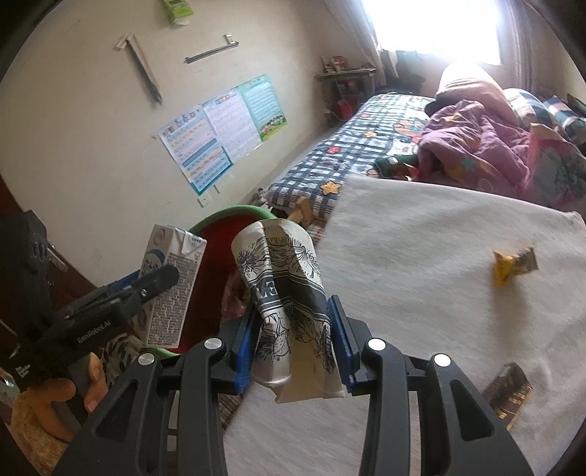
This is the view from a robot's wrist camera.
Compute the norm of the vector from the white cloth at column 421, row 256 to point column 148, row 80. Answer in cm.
166.1
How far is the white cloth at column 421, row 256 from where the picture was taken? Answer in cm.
24.7
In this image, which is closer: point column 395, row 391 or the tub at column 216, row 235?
point column 395, row 391
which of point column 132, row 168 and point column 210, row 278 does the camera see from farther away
point column 132, row 168
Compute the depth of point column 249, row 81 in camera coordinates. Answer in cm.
151.1
